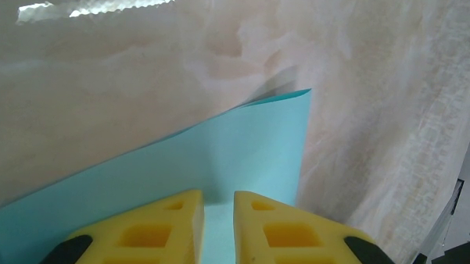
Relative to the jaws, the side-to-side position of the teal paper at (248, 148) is 1.0 centimeters right.
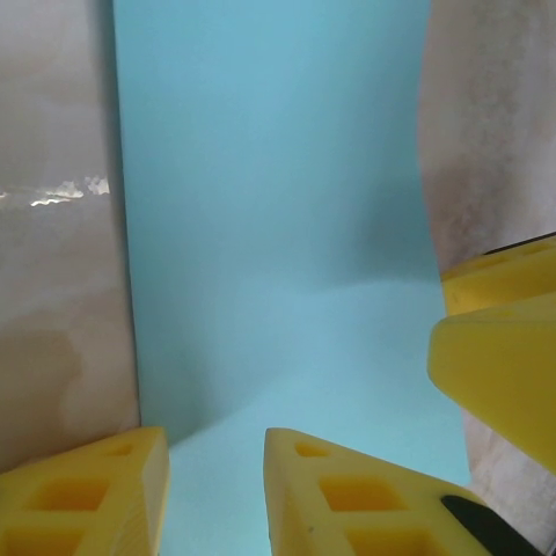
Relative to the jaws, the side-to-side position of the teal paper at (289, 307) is 1.8 centimeters right.
